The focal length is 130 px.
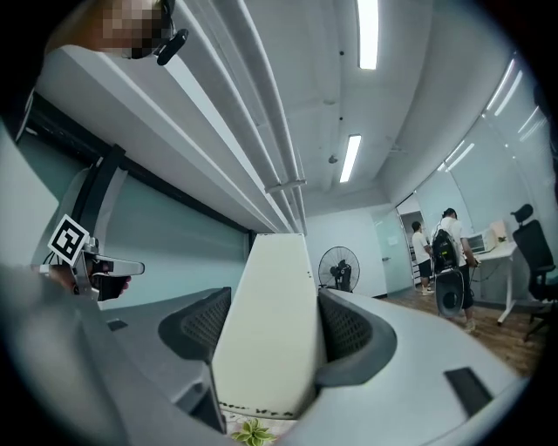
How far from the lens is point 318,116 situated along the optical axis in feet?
5.329

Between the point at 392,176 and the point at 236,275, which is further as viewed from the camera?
the point at 392,176

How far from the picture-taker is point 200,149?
70.4 centimetres

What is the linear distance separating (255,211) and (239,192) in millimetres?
315

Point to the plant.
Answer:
(255, 433)

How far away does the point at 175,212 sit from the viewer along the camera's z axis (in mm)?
799

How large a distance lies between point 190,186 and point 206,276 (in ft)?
2.353

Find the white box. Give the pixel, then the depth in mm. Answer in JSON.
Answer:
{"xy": [268, 323], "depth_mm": 76}

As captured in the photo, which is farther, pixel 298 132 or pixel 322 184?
pixel 322 184

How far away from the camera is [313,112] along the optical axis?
1580 mm

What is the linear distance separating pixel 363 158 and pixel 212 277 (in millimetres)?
3507

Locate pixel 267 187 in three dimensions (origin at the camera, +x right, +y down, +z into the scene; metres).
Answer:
(-0.105, -0.348, 1.239)

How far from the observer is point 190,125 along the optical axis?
564 mm

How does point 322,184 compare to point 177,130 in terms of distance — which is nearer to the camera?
point 177,130

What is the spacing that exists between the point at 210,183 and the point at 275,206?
126.2 centimetres

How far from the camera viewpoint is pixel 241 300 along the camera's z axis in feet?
0.299

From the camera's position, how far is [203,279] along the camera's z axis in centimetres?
93.7

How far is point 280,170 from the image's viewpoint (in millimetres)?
2633

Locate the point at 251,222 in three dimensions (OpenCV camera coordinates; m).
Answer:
(-0.315, -0.014, 1.538)
